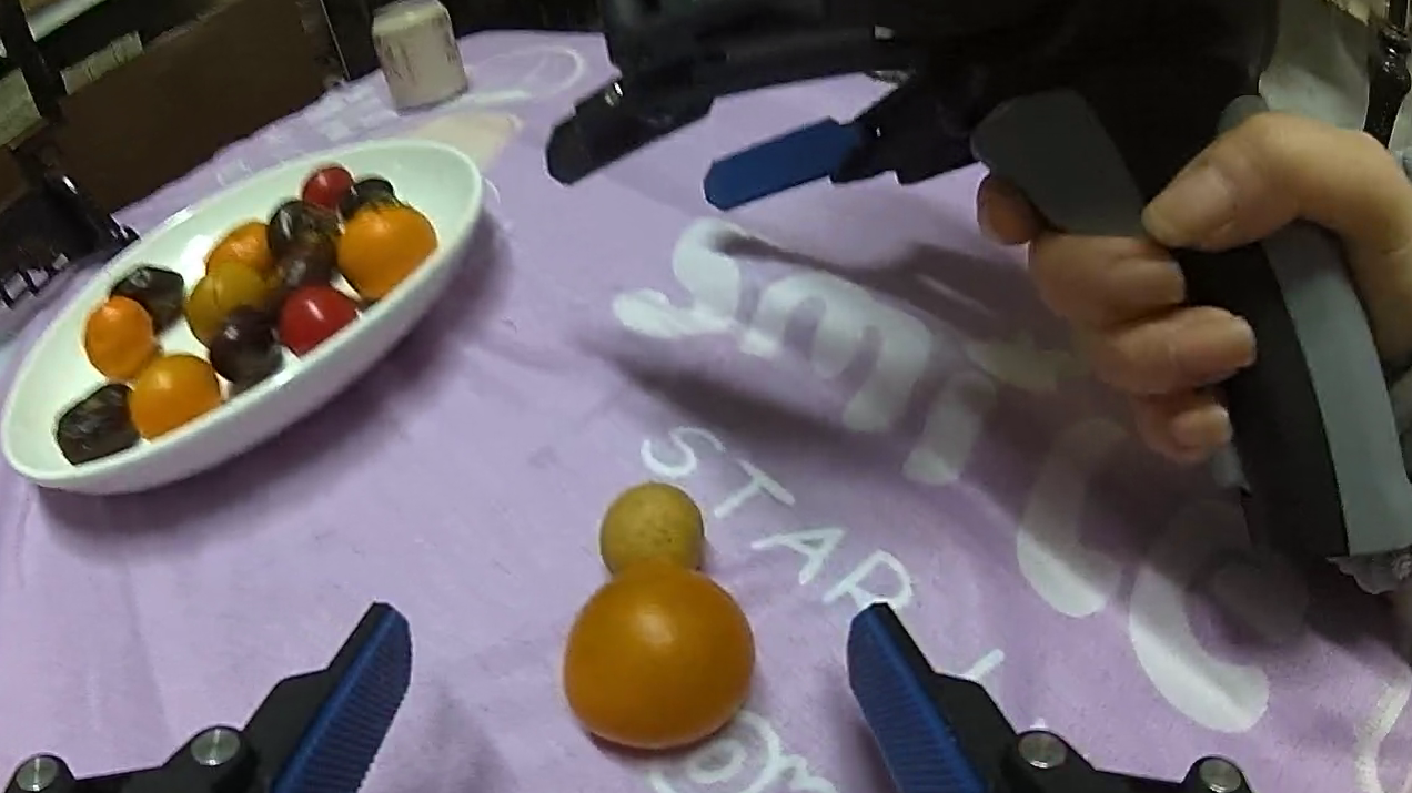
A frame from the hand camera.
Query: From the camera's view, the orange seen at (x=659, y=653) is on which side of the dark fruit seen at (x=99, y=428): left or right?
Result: right
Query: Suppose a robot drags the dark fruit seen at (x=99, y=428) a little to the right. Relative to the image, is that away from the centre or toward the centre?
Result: toward the centre
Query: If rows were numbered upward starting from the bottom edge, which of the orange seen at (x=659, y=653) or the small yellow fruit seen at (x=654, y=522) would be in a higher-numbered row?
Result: the small yellow fruit
